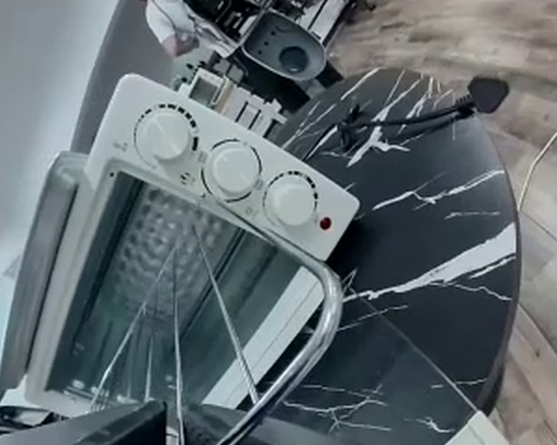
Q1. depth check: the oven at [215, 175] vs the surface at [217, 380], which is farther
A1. surface at [217, 380]

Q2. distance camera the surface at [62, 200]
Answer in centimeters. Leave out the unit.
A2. 19

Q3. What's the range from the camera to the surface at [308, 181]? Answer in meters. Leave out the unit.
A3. 0.27

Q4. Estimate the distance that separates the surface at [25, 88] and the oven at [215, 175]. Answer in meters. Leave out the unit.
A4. 3.73

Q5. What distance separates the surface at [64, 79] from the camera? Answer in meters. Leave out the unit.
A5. 2.44

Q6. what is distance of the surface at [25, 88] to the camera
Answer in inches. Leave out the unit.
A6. 89

